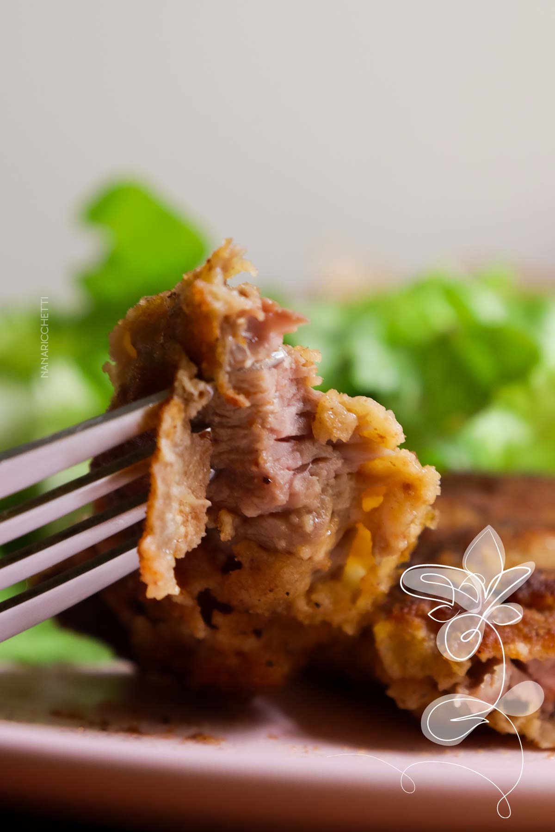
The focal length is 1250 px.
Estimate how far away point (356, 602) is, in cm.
15.0
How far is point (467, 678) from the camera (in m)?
0.15
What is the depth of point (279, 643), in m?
0.16
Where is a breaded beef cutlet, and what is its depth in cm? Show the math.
Position in the image: (252, 490)
Endpoints: (222, 247), (279, 683)
Size in the image = √((279 - 222)² + (683 - 247)²) = 440 px
Physical size ≈ 5.0 cm
Distance = focal length × physical size / size in the image = 1250 × 5.0 / 440 = 14.2 cm
